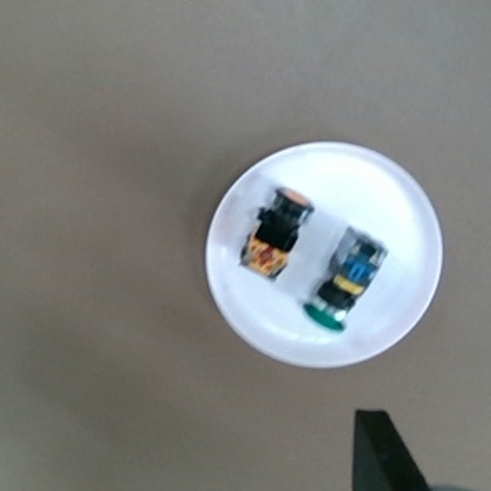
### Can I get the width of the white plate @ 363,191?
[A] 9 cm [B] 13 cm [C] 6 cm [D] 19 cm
D

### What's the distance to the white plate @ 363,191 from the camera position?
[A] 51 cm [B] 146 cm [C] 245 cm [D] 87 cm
A

